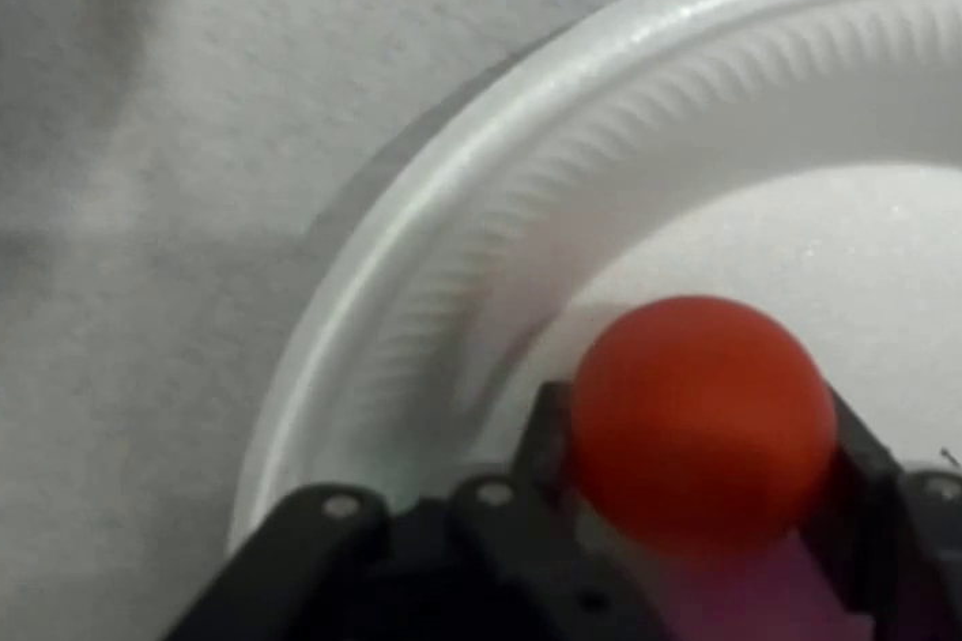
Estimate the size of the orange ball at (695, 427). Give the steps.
Actual span ≈ 3.8 cm
Edges: (570, 427), (834, 427)
Span in pixels = 834 - 570 = 264 px
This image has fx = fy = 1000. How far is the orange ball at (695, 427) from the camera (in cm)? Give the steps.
Distance from the camera = focal length * actual span / span in pixels = 1000 * 3.8 / 264 = 14.4 cm
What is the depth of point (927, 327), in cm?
18.0
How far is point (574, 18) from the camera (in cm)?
16.7
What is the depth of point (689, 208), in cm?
17.0
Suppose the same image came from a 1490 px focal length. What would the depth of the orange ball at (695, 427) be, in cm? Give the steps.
Distance from the camera = focal length * actual span / span in pixels = 1490 * 3.8 / 264 = 21.4 cm
